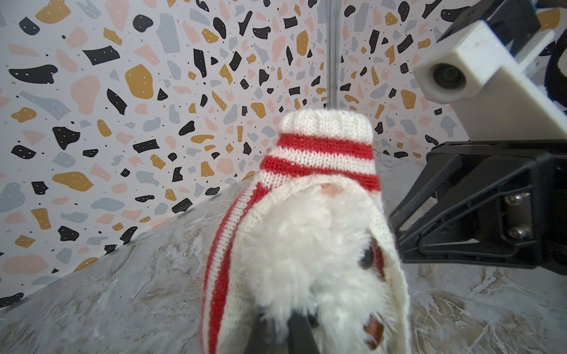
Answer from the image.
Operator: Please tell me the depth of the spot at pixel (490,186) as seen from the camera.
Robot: About 114mm.
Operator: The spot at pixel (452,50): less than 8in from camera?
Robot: Yes.
